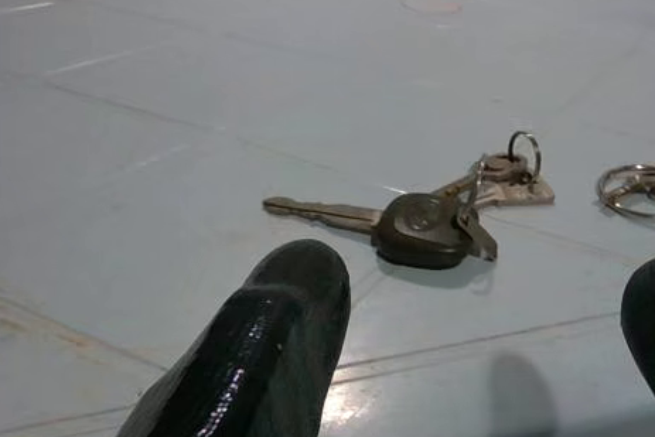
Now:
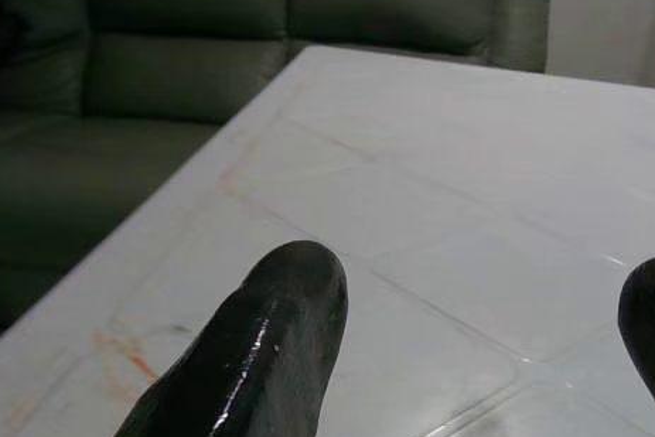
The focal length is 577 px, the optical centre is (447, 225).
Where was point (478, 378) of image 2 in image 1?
[151, 145]
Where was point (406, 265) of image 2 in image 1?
[91, 76]
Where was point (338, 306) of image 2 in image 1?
on the gripper
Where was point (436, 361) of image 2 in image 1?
[108, 139]
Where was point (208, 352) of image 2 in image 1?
on the gripper
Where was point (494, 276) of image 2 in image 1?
[188, 77]
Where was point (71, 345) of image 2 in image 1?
out of view
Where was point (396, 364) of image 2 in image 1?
[63, 145]
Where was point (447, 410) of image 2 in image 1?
[112, 169]
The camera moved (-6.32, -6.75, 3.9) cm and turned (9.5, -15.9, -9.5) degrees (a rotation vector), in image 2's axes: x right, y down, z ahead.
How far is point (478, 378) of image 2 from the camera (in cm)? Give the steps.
Same point in image 1: (151, 145)
Lens distortion: small
Corrected for the turn = (151, 145) rotated by (-9.5, 15.9, 9.5) degrees = (342, 214)
Shift in y = 214 − 378 = -164 px
Pixels from centre = 214 − 225 = -11 px
Depth = (focal length × move down − pixels from centre × move ahead) / shift = (577 × (-6.75) − (-11) × 3.9) / (-164) = (-3894.75 − (-42.9)) / (-164) = -3851.85 / (-164) = 23.5 cm
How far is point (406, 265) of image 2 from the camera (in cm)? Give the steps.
Same point in image 1: (91, 76)
Lens distortion: small
Corrected for the turn = (91, 76) rotated by (-9.5, 15.9, 9.5) degrees = (308, 149)
Shift in y = 149 − 265 = -116 px
Pixels from centre = 149 − 225 = -76 px
Depth = (focal length × move down − pixels from centre × move ahead) / shift = (577 × (-6.75) − (-76) × 3.9) / (-116) = (-3894.75 − (-296.4)) / (-116) = -3598.35 / (-116) = 31.0 cm
